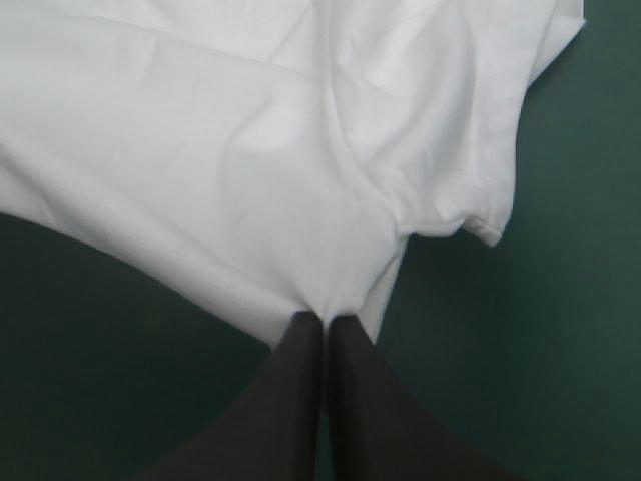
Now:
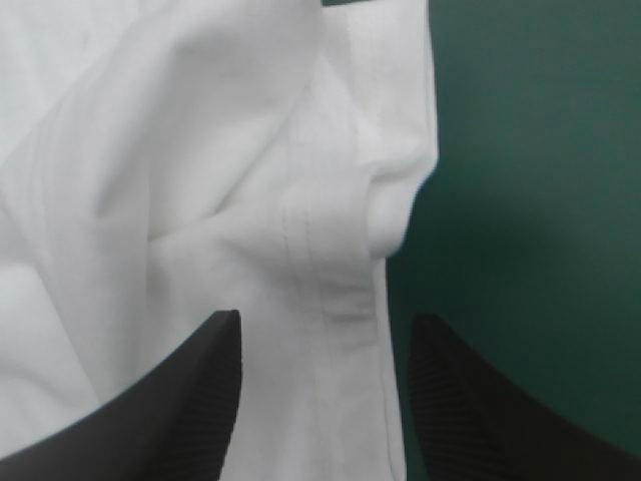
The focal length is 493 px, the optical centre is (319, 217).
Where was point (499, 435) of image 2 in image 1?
on the gripper
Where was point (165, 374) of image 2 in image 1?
on the gripper
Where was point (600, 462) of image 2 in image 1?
on the gripper
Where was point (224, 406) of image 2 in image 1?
on the gripper
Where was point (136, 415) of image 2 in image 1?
on the gripper
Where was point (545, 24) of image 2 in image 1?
out of view
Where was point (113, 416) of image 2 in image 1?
on the gripper
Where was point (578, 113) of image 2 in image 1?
out of view
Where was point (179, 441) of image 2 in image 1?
on the gripper
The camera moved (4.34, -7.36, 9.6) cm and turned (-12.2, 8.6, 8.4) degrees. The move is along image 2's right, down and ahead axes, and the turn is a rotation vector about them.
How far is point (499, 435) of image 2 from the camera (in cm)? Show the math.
Match in image 1: it moves with the camera, so can't triangulate
Depth by eye ~ 7.1 cm
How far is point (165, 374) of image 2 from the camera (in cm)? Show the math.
Match in image 1: it moves with the camera, so can't triangulate
Depth by eye ~ 8.8 cm
